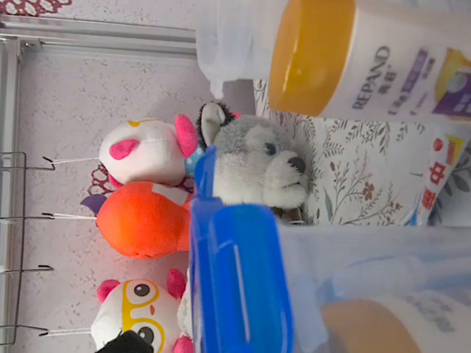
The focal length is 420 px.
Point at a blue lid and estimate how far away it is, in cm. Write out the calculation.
Position in the image: (240, 289)
Edge pixels: (197, 347), (292, 342)
Size in pixels = sqrt((292 - 197)**2 + (347 - 342)**2) = 95 px
Actual size ~ 2.1 cm
Distance = focal length * actual size / size in pixels = 420 * 2.1 / 95 = 9.3 cm
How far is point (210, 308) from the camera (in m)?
0.091
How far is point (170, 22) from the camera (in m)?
0.672
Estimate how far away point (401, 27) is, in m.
0.138
